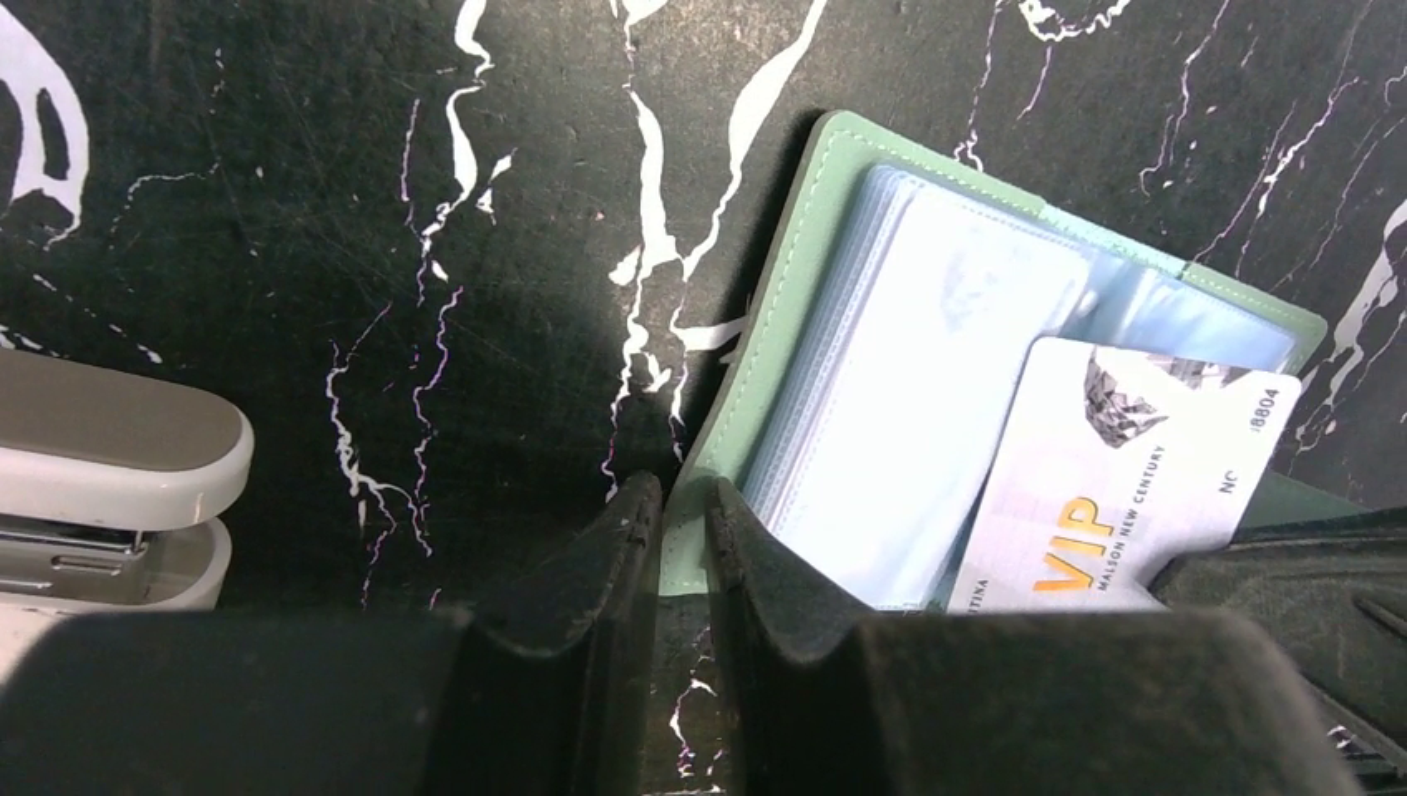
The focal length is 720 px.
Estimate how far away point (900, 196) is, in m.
0.124
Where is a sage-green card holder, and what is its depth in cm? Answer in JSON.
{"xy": [851, 145], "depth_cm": 12.7}
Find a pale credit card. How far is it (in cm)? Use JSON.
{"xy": [1140, 435], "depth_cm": 15.4}
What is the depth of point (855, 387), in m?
0.139
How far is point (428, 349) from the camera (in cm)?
12.4
